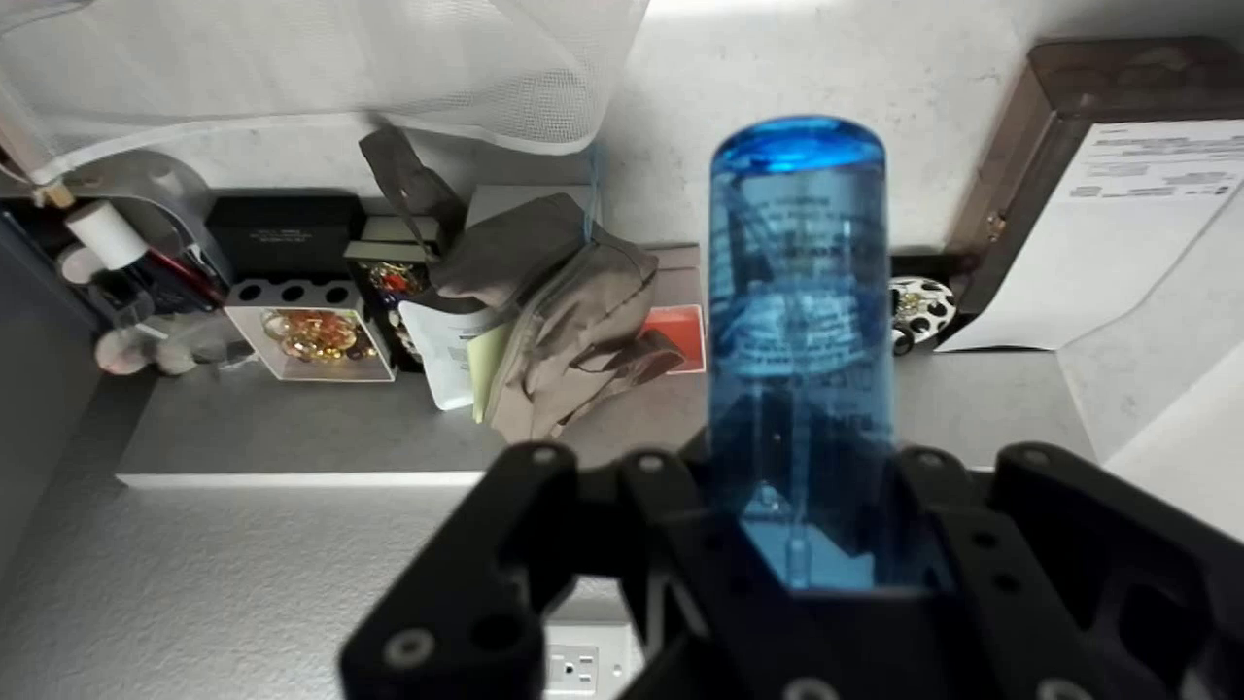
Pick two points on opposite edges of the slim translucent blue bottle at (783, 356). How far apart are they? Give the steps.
Physical size ≈ 3.4 cm
Edges: (708, 364), (891, 347)
Size in pixels = √((891 - 708)² + (364 - 347)²) = 184 px
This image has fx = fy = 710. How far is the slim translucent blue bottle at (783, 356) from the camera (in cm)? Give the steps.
Depth = focal length · physical size / size in pixels = 710 · 3.4 / 184 = 13.1 cm
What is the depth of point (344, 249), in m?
0.544
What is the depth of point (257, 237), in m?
0.538
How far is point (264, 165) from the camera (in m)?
0.527
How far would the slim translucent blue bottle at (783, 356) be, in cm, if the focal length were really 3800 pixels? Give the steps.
Depth = focal length · physical size / size in pixels = 3800 · 3.4 / 184 = 70.2 cm
